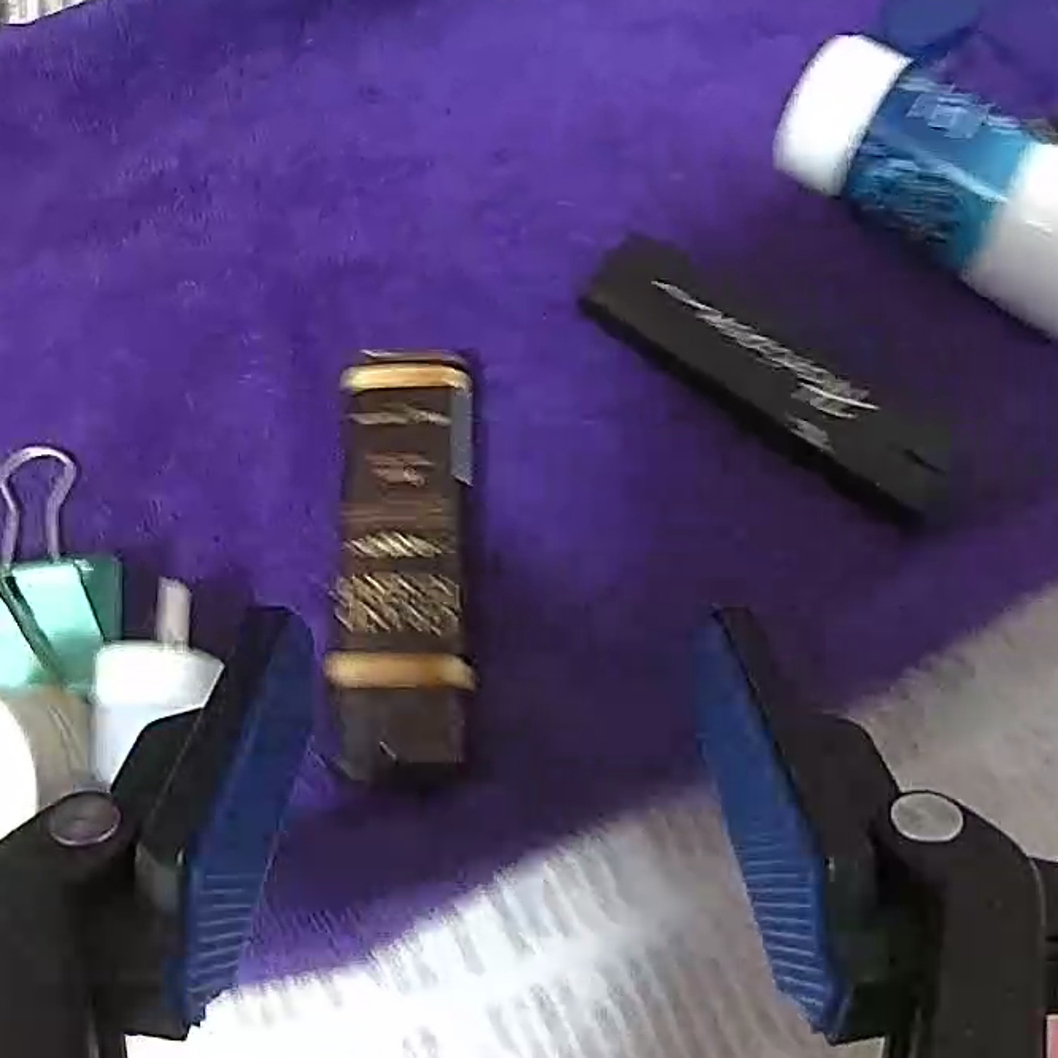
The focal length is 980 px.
Q1. In image pixel coordinates, with x growing rightward, does the blue-labelled white bottle seen at (980, 180) have a smaller x value than the mint binder clip?
A1. no

Q2. With x increasing rightward in the image, would sorting the list [the blue-labelled white bottle seen at (980, 180), the mint binder clip] by ascending x leave it unchanged?
A2. no

